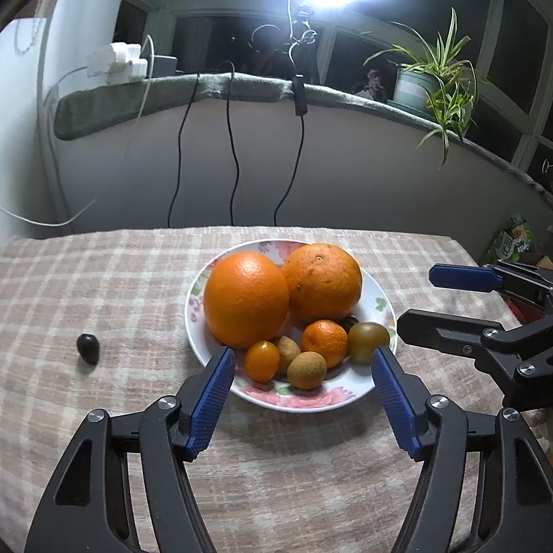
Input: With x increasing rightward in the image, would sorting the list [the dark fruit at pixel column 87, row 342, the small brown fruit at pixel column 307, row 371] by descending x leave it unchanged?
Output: No
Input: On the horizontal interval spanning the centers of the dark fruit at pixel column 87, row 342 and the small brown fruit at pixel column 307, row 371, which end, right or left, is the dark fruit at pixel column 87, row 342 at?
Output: Left
